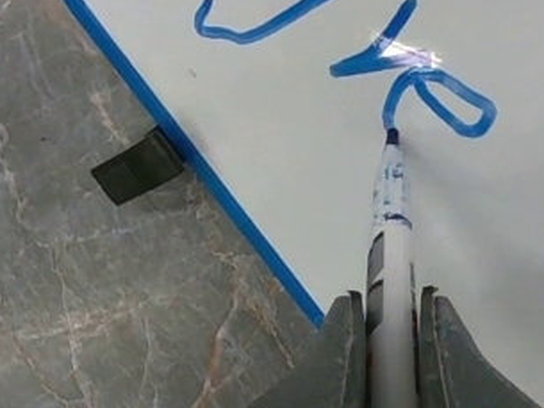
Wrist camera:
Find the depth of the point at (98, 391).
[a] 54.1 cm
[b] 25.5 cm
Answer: b
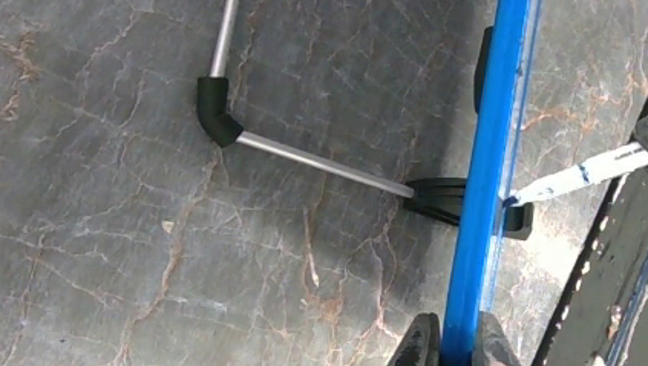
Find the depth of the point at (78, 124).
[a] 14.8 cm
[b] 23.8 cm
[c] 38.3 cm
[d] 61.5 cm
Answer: b
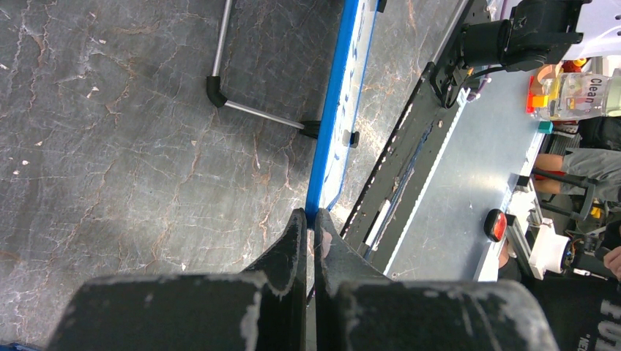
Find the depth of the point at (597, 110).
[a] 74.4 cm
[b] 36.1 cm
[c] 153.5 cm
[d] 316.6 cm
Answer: a
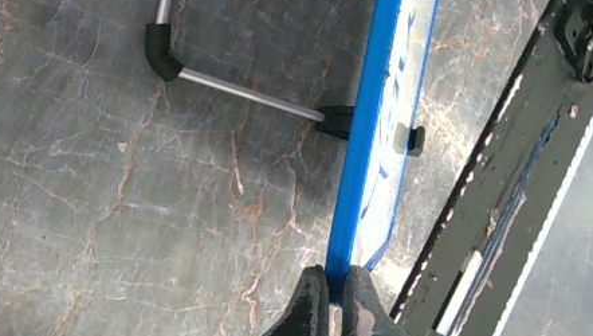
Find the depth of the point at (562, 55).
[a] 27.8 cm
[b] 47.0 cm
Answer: b
